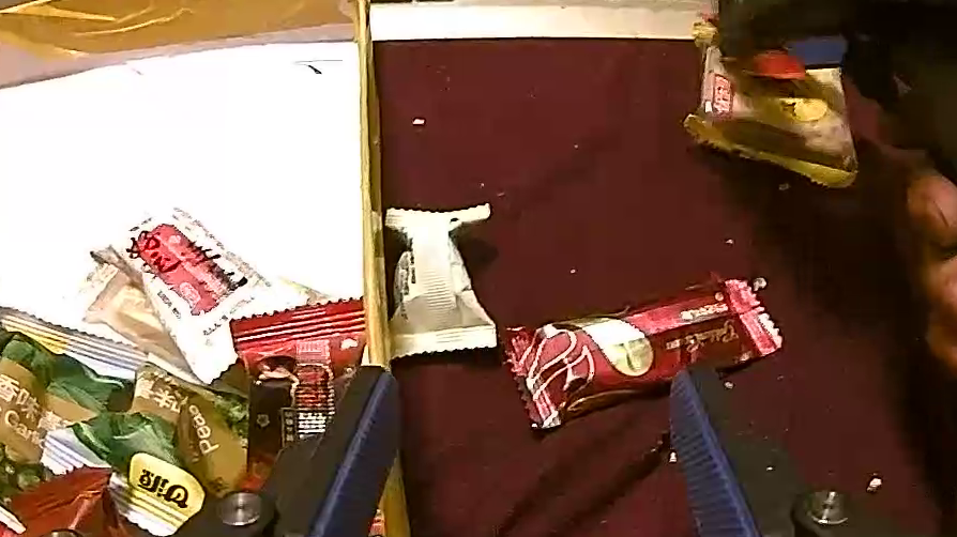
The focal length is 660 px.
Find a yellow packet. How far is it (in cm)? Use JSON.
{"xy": [780, 119], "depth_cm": 25.8}
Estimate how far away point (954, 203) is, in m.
0.144
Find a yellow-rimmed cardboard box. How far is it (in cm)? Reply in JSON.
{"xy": [363, 108], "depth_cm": 20.3}
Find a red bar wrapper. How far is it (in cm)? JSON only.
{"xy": [641, 354], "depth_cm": 18.7}
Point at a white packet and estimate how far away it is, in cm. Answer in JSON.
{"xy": [438, 279], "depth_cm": 18.8}
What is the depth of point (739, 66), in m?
0.277
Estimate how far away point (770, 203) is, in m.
0.250
